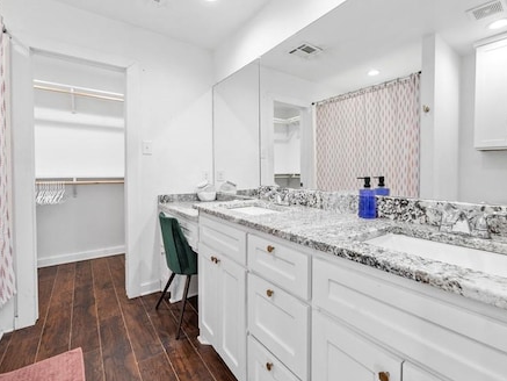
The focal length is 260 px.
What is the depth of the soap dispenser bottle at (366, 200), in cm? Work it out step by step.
Edges: (367, 176), (367, 219)
True span: about 21.2 cm
Apparent span = 219 - 176 = 43 px
Depth = focal length * true span / apparent span = 260 * 21.2 / 43 = 128.2 cm
